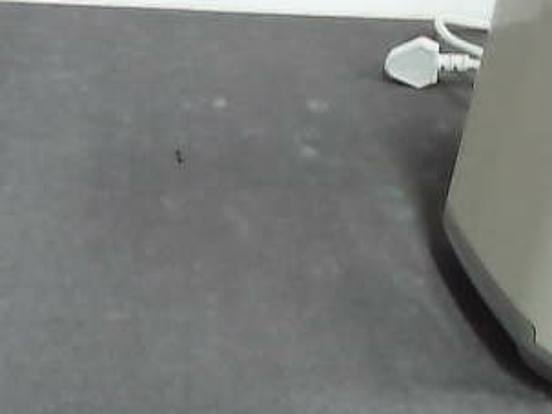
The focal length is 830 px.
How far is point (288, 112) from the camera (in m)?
0.54
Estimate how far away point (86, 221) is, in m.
0.41
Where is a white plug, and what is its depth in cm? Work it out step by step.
Pixel: (419, 62)
Opposite edges: (423, 38), (437, 79)
Span in pixels = √((437 - 423)² + (79 - 38)²) = 43 px
Real span ≈ 3.0 cm
Distance from the camera = focal length × real span / span in pixels = 830 × 3.0 / 43 = 57.9 cm
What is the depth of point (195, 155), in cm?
47.8
